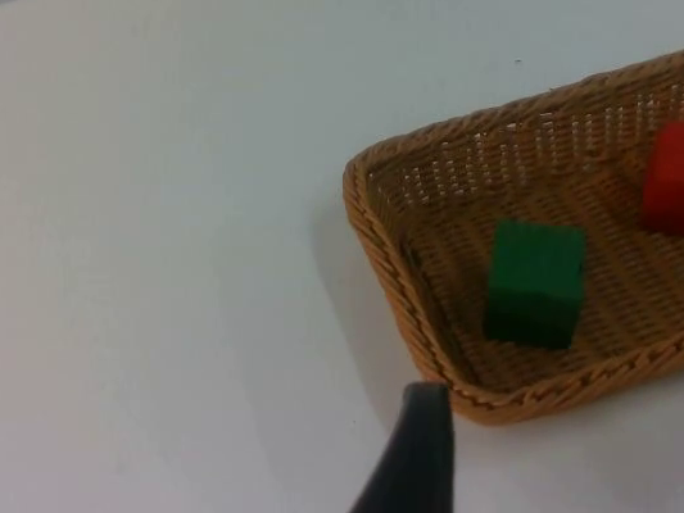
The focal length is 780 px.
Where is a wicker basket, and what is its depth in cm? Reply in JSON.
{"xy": [556, 157], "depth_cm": 51.5}
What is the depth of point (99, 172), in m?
0.554
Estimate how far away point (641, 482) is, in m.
0.400
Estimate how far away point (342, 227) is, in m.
0.515
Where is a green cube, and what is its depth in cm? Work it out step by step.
Location: (535, 278)
Endpoints: (529, 344), (544, 226)
Apparent span = √((544 - 529)² + (344 - 226)²) = 119 px
True span ≈ 6.6 cm
Distance from the camera = focal length · true span / apparent span = 780 · 6.6 / 119 = 43.3 cm
